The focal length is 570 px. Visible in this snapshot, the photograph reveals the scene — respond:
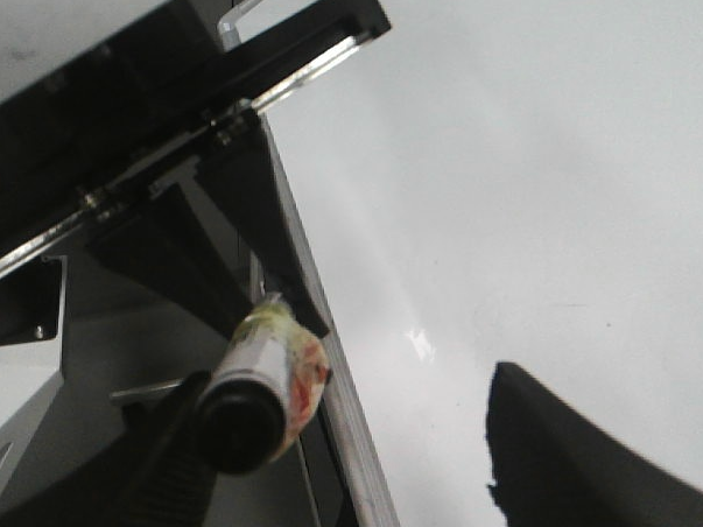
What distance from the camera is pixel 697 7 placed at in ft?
1.061

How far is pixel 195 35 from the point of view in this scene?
0.488 feet

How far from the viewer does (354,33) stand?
0.556 feet

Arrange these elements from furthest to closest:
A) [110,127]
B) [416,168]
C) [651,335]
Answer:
[416,168] > [651,335] > [110,127]

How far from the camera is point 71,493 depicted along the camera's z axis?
7.3 cm

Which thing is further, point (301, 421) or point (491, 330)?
point (491, 330)

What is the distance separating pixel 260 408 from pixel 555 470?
46 millimetres

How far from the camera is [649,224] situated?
0.283 m

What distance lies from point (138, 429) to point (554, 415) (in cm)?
6.5

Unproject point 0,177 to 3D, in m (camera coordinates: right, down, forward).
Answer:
(-0.092, -0.022, 0.152)

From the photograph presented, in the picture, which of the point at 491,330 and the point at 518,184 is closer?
the point at 491,330

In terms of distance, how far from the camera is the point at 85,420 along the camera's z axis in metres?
1.272

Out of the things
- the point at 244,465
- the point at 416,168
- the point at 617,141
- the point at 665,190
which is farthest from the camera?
the point at 416,168

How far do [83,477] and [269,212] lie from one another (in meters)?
0.102

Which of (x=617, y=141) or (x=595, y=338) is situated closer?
(x=595, y=338)

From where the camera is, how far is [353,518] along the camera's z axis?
0.989ft

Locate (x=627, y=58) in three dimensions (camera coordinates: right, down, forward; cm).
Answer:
(16.1, -11.9, 33.1)

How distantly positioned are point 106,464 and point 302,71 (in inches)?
4.93

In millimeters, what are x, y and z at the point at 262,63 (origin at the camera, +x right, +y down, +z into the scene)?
(-26, -58, 164)

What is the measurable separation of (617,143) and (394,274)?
0.472 ft

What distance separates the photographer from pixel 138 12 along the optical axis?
129 millimetres

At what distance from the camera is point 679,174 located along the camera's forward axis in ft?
0.941

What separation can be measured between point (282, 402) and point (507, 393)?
0.040 m
